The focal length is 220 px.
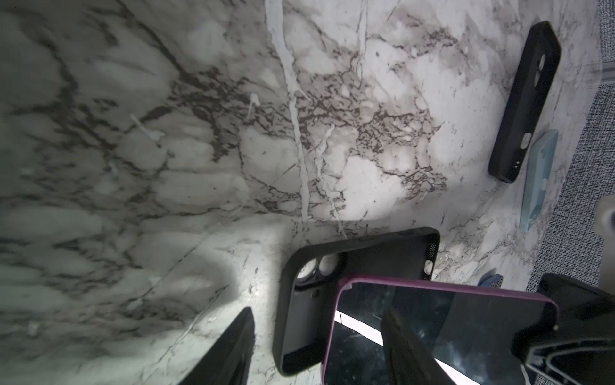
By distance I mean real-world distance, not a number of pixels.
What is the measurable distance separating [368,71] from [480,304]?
0.146m

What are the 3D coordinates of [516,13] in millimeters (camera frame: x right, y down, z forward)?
(183, -156, 195)

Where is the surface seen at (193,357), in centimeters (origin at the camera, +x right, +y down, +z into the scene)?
(-5.6, 6.8, 9.8)

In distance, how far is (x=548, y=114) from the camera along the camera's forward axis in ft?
1.037

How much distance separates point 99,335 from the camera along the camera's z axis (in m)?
0.077

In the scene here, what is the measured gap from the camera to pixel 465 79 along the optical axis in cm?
17.2

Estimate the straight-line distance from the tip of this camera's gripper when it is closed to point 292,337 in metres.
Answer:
0.045

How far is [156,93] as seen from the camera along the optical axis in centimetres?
7.1

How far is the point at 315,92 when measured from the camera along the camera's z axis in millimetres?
103

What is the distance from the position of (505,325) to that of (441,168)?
0.362 feet

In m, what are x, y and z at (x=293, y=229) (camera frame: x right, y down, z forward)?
(-0.012, 0.016, 0.113)

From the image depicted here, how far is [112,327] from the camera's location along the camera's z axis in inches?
3.09

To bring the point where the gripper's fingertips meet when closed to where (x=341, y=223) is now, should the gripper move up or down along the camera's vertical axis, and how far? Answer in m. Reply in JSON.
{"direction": "up", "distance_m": 0.036}

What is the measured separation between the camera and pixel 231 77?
8.2 centimetres

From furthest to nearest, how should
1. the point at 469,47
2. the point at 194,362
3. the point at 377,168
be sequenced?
the point at 469,47, the point at 377,168, the point at 194,362

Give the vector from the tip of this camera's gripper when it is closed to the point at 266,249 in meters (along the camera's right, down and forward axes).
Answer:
(-0.024, -0.027, 0.012)

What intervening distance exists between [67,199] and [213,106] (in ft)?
0.170

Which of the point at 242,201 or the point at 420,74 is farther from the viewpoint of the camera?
the point at 420,74

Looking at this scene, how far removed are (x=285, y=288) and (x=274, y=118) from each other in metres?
0.079

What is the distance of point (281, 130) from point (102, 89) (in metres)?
0.059

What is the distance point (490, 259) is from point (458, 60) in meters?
0.283

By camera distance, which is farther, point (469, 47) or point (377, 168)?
point (469, 47)

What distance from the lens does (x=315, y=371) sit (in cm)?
14.9

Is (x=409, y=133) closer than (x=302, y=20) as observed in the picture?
No

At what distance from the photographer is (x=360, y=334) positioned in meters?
0.125

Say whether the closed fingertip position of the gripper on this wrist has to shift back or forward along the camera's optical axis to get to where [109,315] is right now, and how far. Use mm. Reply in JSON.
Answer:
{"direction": "back", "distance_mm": 17}

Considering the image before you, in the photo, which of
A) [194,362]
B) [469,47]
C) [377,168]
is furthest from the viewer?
[469,47]
